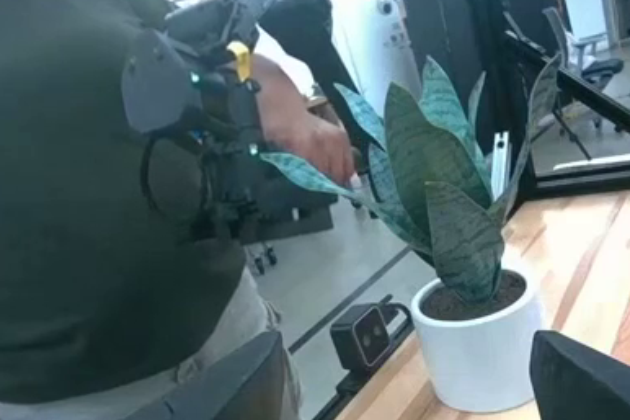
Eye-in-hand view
Hit the potted plant sideways toward the nearest side edge of the frame. Which way is that, right or left?
=> Right
If the camera pans left, will the potted plant drift toward the middle of the frame?
=> No
